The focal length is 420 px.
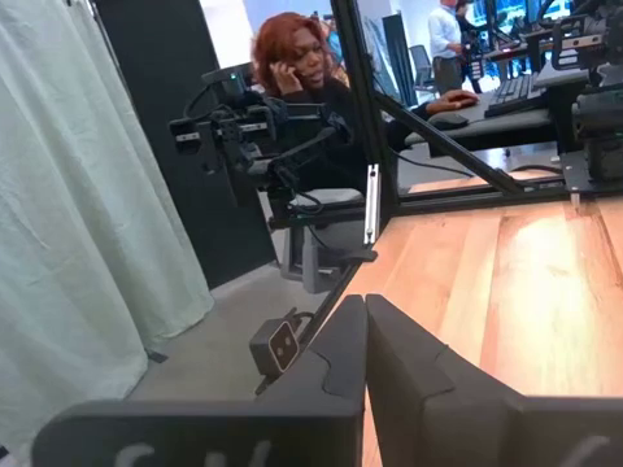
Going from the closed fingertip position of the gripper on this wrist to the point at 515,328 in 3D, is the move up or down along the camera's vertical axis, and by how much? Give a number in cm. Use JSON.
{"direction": "down", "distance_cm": 8.0}

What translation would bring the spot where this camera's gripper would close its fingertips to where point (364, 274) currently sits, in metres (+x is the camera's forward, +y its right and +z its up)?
(0.529, 0.066, -0.043)

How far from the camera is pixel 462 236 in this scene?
2.154 feet

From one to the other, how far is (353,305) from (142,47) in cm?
280.1

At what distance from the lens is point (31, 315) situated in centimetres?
185.0

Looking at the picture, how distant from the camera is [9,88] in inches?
72.00

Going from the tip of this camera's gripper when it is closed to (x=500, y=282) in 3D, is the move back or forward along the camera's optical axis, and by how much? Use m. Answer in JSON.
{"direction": "forward", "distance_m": 0.403}

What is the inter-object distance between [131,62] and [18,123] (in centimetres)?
83.2

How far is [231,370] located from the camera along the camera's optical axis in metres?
2.126

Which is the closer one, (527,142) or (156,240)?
(527,142)

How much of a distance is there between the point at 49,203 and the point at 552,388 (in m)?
2.103

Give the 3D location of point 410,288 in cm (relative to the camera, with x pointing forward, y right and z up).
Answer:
(55.9, 13.3, -7.4)

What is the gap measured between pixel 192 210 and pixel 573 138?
91.55 inches

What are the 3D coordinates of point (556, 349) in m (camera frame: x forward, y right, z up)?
(0.386, 0.231, -0.110)

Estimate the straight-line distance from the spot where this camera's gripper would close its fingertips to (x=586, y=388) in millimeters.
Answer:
332

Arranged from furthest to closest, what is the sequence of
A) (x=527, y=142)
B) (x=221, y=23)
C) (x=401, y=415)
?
1. (x=221, y=23)
2. (x=527, y=142)
3. (x=401, y=415)

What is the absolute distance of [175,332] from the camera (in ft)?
8.273

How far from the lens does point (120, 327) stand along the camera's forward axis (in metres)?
2.175

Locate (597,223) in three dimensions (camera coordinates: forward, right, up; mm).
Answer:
(573, 402, 14)

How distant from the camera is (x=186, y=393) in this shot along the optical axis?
6.739 ft

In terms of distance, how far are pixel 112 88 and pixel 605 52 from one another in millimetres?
2380

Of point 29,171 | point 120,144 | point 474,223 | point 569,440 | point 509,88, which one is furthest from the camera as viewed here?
point 120,144

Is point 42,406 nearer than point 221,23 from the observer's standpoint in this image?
Yes

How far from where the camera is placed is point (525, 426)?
35 millimetres

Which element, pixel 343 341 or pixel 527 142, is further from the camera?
pixel 527 142

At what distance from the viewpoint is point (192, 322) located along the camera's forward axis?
2.613m
